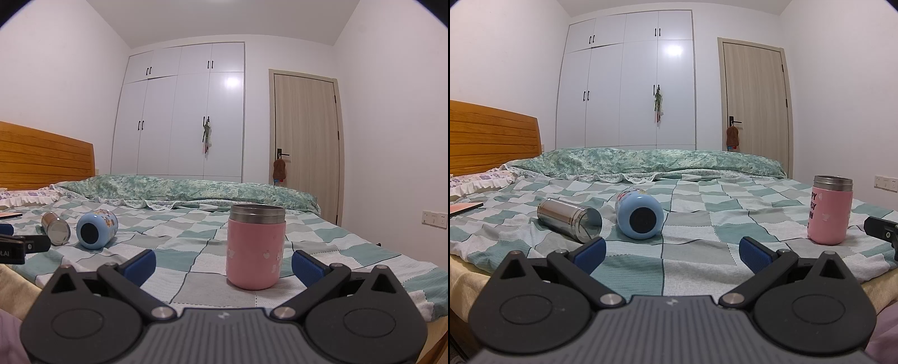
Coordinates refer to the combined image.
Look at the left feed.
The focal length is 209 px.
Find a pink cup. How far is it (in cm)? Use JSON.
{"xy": [255, 246], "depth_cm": 26.1}
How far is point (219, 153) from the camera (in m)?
2.375
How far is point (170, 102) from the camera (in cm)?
238.5
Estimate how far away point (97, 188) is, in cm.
130.5
